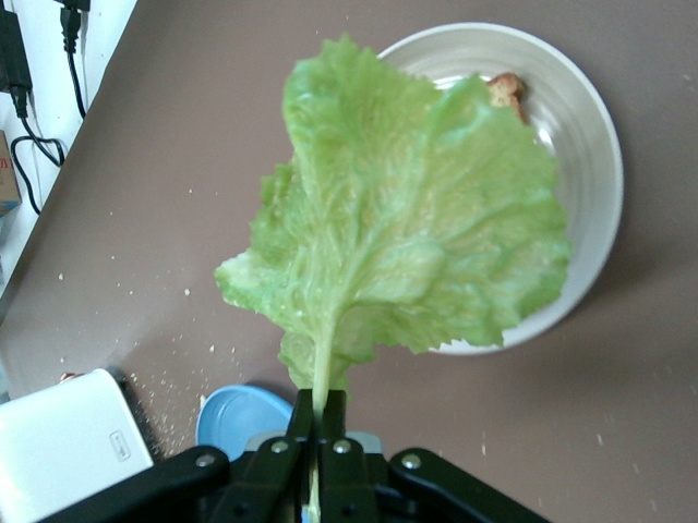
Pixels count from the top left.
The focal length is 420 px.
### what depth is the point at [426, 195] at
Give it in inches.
Approx. 5.2 in.

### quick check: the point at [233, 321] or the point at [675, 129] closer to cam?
The point at [675, 129].

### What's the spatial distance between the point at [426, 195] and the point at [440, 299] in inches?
Approx. 1.4 in.

